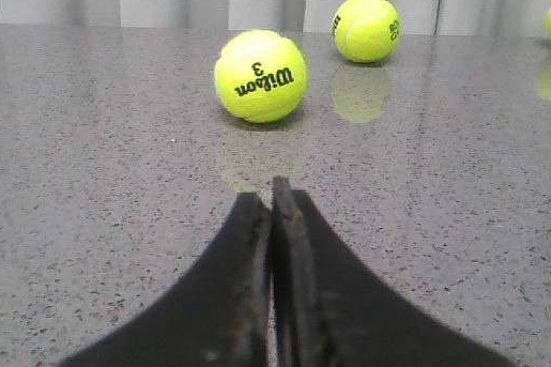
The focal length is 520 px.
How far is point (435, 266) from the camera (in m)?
0.250
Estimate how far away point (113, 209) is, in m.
0.296
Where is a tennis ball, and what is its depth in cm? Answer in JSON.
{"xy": [260, 71], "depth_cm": 36.9}
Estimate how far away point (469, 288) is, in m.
0.237
